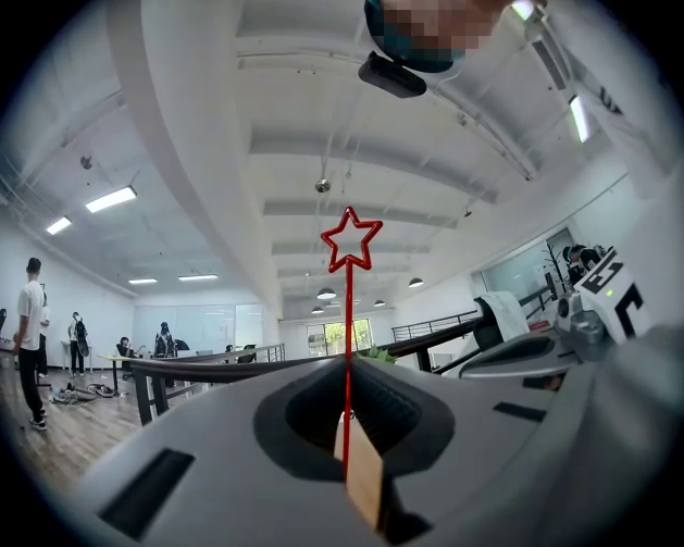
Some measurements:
Point (387, 153) lies at roughly 226 cm from the camera.
Point (401, 196) lies at roughly 326 cm from the camera.
Point (246, 181) lies at roughly 198 cm from the camera.
